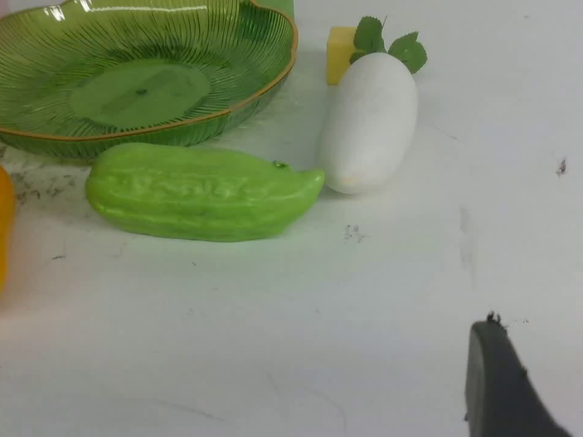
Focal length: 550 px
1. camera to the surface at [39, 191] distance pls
roughly 14.0 inches
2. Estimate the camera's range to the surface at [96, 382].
roughly 9.8 inches
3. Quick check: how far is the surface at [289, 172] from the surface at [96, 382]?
roughly 5.3 inches
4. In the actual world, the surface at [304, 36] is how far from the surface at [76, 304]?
roughly 13.4 inches
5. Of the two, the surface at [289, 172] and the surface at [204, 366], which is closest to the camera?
the surface at [204, 366]
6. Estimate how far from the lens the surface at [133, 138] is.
roughly 13.1 inches
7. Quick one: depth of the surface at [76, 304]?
roughly 11.2 inches
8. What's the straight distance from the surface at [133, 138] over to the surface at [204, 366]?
roughly 5.8 inches
